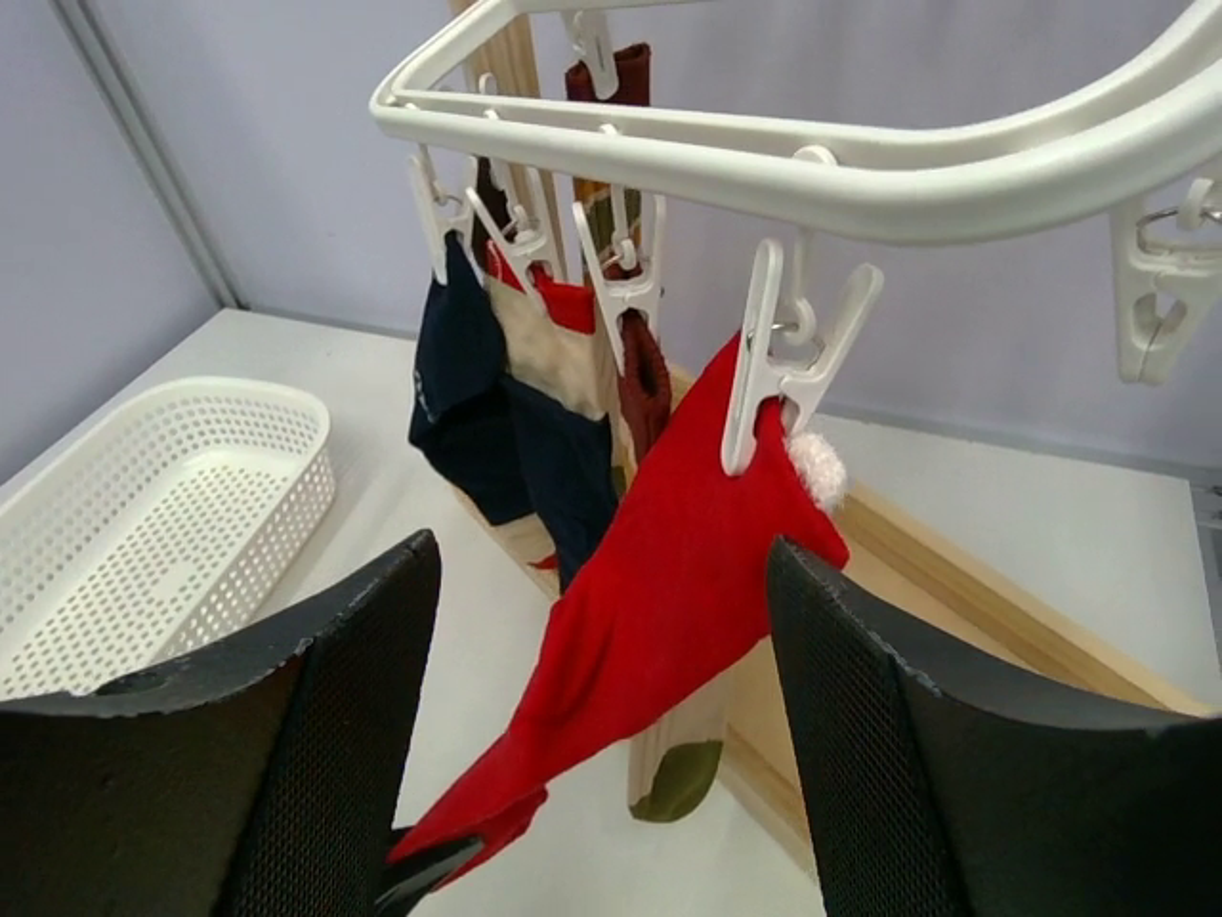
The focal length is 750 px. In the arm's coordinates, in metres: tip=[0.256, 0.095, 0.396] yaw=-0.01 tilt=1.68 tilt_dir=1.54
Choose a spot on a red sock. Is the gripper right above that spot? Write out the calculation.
Red sock: pixel (671, 595)
Where the gripper would land: (629, 707)
Offset right in the picture ≈ 0.013 m
Offset up in the picture ≈ 0.016 m
Picture right, in the arm's axes = (cos(yaw), sin(yaw)) = (cos(-0.01), sin(-0.01)) = (1.000, -0.010)
Picture up, in the arm's axes = (-sin(yaw), cos(yaw)) = (0.010, 1.000)
Move = offset right * picture right + offset up * picture up = 0.013 * (1.000, -0.010) + 0.016 * (0.010, 1.000) = (0.013, 0.016) m
Goal = tip + move = (0.256, 0.095) + (0.013, 0.016) = (0.269, 0.111) m
Length of the move = sqrt(0.013^2 + 0.016^2) = 0.021 m
Lined up (within 0.02 m)? 0.021 >= 0.02, so no
